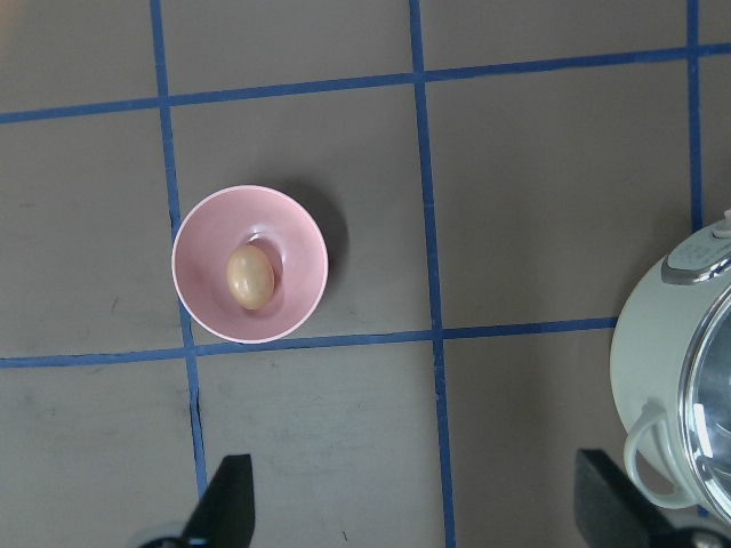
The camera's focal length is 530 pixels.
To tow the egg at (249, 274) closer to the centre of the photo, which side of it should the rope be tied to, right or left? right
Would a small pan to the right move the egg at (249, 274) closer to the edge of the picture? yes
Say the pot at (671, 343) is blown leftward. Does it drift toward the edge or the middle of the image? the middle
